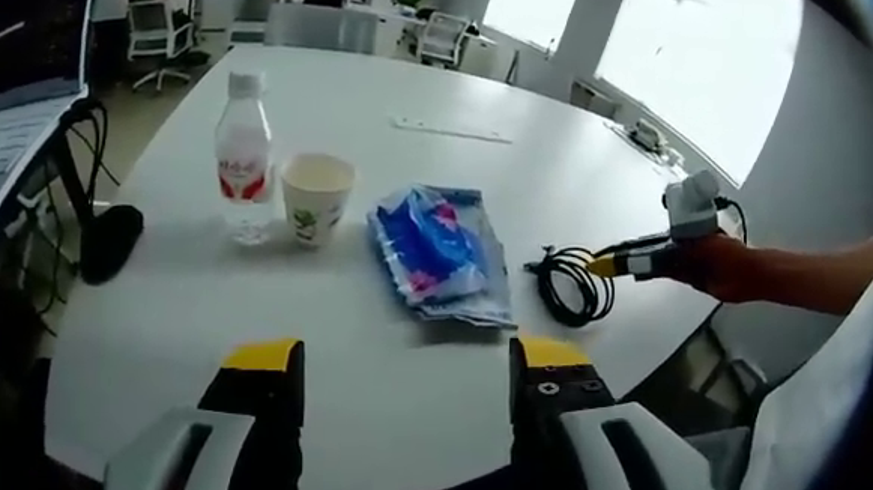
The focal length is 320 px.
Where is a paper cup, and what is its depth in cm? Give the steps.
Position in the image: (316, 179)
Edges: (296, 238), (325, 156)
Span in pixels = sqrt((325 - 296)**2 + (238 - 156)**2) = 87 px
Real span ~ 8.8 cm
Depth = focal length * real span / span in pixels = 320 * 8.8 / 87 = 32.4 cm
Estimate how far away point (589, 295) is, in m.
0.354
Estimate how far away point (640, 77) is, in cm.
210.2
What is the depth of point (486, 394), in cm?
23.6
